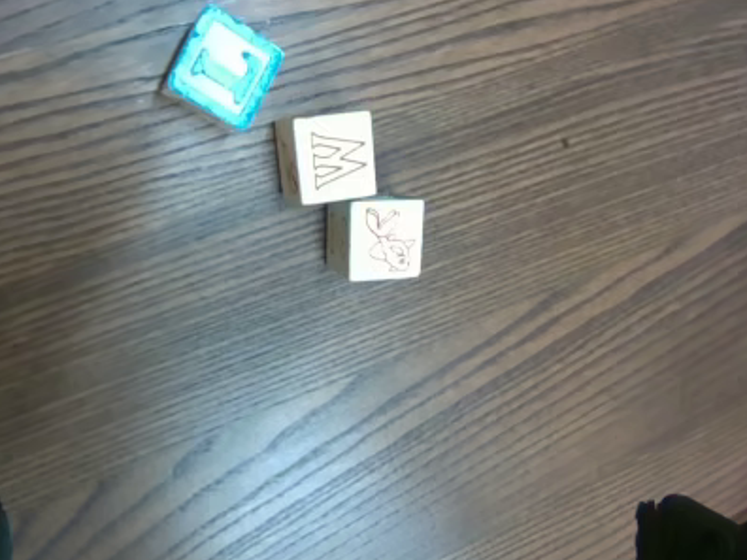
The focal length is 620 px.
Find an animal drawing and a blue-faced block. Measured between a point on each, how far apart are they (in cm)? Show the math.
Animal drawing: pixel (393, 249), depth ≈ 23.4 cm
Blue-faced block: pixel (229, 61), depth ≈ 19.9 cm
Gap across the image ≈ 8.2 cm
Depth gap = 23.4 - 19.9 = 3.5 cm
Straight-line distance = √(gap across the image² + depth gap²) = √(8.2² + 3.5²) = 8.9 cm
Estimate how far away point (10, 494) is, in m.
0.248
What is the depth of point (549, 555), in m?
0.346
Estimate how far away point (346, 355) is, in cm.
27.4
